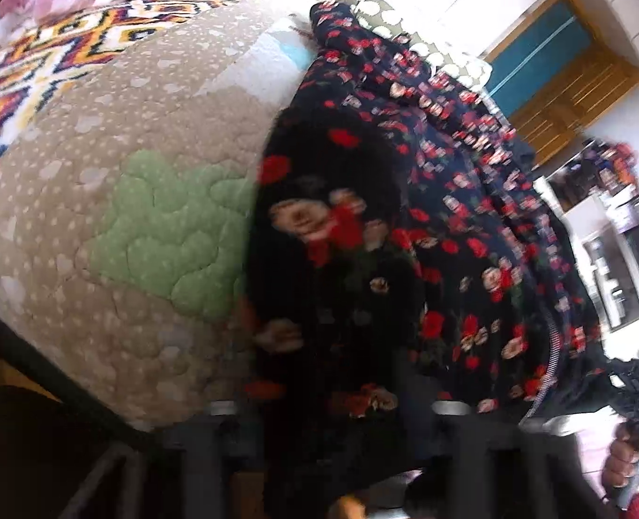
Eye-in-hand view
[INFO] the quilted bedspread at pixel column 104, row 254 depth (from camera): 8.5 centimeters.
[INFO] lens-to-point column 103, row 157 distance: 9.6 centimeters.
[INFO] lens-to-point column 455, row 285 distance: 14.4 centimeters.
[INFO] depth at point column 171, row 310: 9.3 centimeters.
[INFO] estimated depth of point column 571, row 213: 146.3 centimeters.
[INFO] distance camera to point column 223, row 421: 7.1 centimeters.
